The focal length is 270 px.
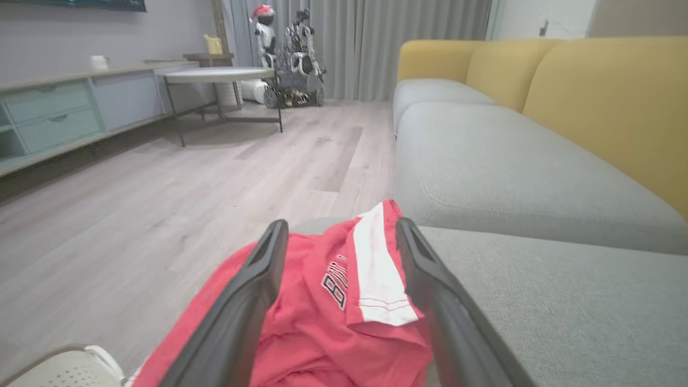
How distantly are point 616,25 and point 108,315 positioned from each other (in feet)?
7.463

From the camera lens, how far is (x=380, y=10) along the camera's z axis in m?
3.211

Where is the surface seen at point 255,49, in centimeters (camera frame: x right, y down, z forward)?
(-111.4, -181.5, 344.0)

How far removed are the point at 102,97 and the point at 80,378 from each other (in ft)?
5.744

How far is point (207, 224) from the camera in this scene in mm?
1064

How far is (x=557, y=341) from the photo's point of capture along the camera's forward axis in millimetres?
238

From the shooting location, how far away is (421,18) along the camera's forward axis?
3188mm

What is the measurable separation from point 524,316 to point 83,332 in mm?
943

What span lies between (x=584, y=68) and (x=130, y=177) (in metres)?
2.131

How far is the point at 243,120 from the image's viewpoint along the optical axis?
2230mm

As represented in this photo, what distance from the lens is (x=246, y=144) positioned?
76.29 inches

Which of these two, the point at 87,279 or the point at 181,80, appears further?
the point at 181,80

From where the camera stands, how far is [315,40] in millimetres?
3436

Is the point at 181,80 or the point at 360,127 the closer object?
the point at 181,80

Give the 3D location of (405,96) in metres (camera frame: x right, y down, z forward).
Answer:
(0.412, -0.649, 1.842)

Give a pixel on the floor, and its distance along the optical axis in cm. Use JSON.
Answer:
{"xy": [151, 187], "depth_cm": 133.9}

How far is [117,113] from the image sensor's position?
1687 mm

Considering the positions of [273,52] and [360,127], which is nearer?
[360,127]
